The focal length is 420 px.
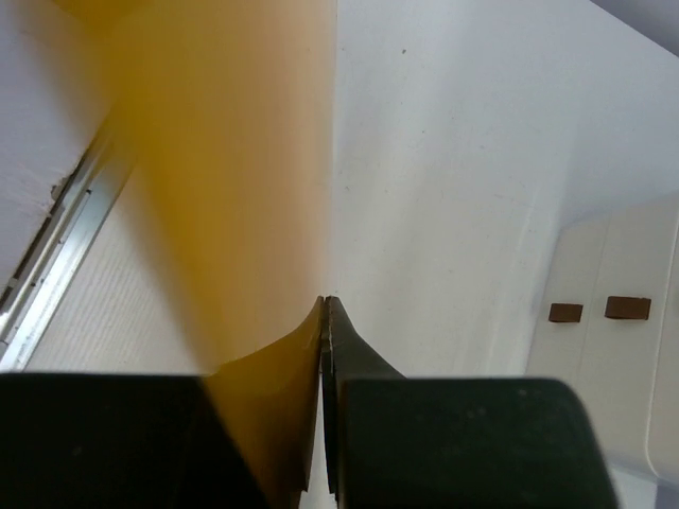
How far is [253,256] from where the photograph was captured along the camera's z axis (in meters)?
0.41

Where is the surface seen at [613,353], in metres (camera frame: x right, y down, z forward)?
(0.255, 0.086, 0.383)

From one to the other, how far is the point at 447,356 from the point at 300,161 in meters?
0.27

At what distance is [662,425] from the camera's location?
0.32 metres

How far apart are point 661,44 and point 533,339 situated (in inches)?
22.20

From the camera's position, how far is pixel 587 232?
0.49 metres

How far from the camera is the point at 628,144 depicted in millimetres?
592

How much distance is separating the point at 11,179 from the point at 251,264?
0.731ft

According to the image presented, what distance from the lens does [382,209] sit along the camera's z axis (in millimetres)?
465

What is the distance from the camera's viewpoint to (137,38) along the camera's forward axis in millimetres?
415

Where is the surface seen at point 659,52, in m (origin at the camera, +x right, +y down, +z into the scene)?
(0.500, -0.326, 0.644)

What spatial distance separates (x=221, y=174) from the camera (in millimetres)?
419

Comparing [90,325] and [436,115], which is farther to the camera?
[436,115]

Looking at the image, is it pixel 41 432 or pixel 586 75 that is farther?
pixel 586 75

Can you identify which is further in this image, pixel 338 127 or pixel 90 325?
pixel 338 127

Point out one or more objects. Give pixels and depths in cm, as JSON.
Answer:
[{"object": "orange sheet", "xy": [233, 159], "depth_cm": 42.4}]

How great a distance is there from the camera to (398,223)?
468 mm

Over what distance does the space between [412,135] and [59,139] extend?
364 millimetres
